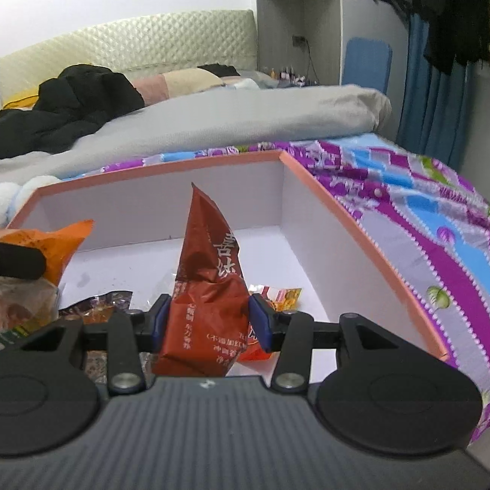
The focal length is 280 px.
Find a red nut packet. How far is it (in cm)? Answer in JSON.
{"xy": [207, 325], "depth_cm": 12.2}
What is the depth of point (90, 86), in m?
0.739
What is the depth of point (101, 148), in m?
0.561
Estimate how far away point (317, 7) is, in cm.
133.8
